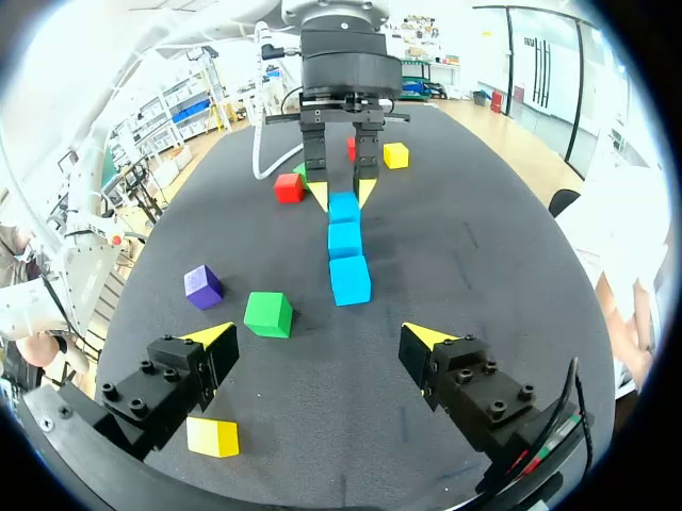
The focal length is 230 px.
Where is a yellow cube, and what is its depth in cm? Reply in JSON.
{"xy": [396, 154], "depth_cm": 30.2}
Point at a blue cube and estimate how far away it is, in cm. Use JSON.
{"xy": [352, 284], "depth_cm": 17.2}
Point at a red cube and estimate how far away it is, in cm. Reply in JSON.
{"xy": [288, 188], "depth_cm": 28.3}
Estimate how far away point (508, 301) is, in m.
0.159
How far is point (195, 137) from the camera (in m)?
3.555
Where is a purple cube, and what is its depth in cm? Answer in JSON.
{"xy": [203, 284], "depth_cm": 19.1}
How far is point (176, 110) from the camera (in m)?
3.027
